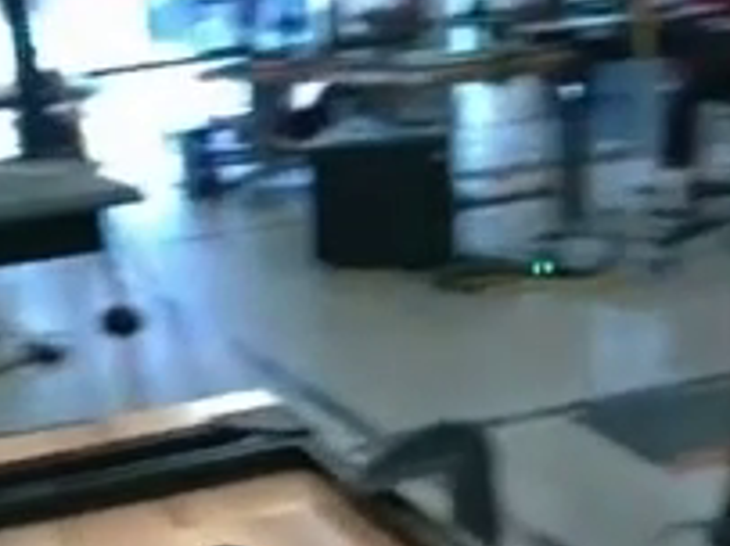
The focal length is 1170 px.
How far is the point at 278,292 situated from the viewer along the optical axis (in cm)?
491.7

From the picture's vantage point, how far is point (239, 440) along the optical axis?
809mm

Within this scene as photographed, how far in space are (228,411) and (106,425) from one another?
0.320ft

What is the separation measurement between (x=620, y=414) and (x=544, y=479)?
47.9cm

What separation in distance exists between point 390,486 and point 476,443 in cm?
6.6

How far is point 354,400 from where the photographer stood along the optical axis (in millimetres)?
3561

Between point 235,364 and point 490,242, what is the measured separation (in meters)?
1.562

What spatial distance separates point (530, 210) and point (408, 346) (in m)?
1.570

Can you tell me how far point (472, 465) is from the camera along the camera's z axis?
0.740 meters

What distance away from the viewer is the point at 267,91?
5630mm

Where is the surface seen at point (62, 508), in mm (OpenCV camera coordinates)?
(-195, 152, 729)

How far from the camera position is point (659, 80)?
4.783 metres

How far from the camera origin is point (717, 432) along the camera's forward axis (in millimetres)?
3152

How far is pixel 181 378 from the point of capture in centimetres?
385.2

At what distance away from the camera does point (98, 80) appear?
5.421m

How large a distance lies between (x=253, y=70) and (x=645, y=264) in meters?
1.951

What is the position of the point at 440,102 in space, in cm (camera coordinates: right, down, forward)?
(30.2, -75.0, 549.0)

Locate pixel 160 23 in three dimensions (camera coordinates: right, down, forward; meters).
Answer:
(-0.960, -1.160, 5.469)
